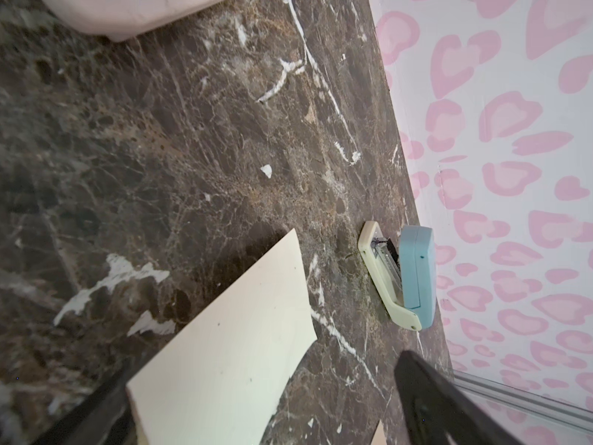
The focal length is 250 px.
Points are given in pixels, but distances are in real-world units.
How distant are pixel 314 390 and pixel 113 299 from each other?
0.172 metres

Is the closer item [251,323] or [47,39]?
[47,39]

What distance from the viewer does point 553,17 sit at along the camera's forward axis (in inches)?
11.82

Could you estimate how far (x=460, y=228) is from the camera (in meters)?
0.487

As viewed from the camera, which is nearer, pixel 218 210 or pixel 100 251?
pixel 100 251

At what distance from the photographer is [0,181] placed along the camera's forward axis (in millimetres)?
74

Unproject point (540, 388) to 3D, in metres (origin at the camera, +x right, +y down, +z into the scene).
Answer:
(0.547, 0.350, 0.616)

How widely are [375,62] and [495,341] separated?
0.618 meters

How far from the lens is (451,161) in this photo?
428mm

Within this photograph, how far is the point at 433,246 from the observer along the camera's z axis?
26.2 centimetres

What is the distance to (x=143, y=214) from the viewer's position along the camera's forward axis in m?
0.109

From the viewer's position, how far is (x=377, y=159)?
0.329m

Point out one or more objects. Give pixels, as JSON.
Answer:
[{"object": "letter", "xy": [228, 347]}]

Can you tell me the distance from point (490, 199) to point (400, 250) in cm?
28.7

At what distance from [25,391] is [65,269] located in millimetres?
39

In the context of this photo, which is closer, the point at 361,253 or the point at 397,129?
the point at 361,253

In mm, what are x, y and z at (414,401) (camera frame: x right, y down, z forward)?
(39, 56, 87)

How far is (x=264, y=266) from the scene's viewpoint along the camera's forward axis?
15.5cm
